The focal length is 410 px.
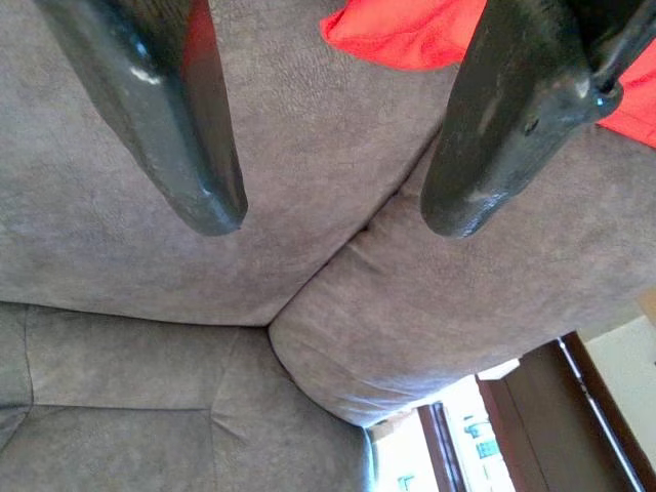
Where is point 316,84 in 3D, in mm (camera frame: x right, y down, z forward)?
(-12, -132, 325)

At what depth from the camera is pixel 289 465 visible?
1.963 ft

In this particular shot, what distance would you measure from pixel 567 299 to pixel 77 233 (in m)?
0.50

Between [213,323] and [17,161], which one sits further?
[213,323]

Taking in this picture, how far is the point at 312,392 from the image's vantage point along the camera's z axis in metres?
0.65

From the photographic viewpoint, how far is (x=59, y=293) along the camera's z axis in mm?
503

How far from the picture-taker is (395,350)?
50.4cm

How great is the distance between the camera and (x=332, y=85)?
32.9 cm

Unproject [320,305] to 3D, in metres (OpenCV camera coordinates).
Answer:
(-0.015, 0.082, 0.551)

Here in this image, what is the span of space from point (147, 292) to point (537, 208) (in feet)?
1.50

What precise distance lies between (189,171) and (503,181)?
55 mm

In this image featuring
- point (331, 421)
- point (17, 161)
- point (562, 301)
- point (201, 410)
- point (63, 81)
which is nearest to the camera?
point (63, 81)

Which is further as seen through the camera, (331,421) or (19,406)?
(331,421)

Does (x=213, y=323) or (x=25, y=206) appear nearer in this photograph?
(x=25, y=206)

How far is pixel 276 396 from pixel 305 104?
1.502ft

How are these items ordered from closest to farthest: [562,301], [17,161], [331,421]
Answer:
[17,161]
[562,301]
[331,421]

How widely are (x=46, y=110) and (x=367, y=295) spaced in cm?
35.6

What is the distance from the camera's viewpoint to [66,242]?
0.42 metres

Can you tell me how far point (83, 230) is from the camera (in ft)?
1.33

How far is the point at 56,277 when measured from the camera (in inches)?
18.53

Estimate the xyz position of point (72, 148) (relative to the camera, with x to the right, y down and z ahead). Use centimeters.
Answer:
(-21.6, -8.2, 32.9)

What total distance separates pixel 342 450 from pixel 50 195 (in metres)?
0.55

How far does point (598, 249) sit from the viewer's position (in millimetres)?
343
